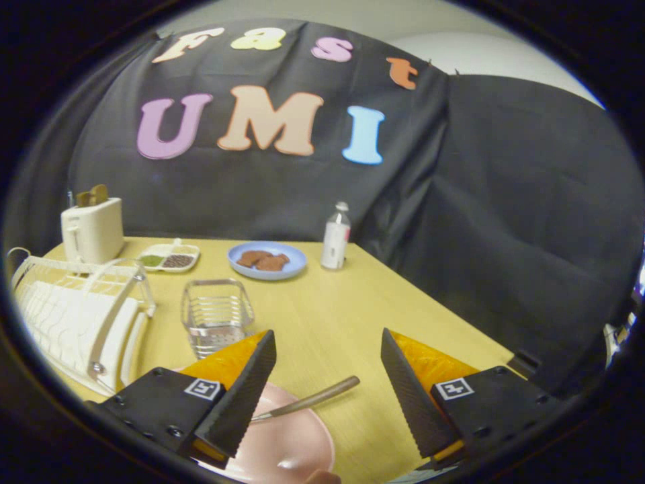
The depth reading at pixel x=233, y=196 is 0.773 m.
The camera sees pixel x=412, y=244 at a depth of 1.159 m.
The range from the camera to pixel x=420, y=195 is 1.061 m.
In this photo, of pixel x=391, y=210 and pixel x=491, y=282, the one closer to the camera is pixel x=491, y=282.
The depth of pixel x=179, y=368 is 0.188 m.
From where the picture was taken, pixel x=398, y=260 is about 1.170 m away.
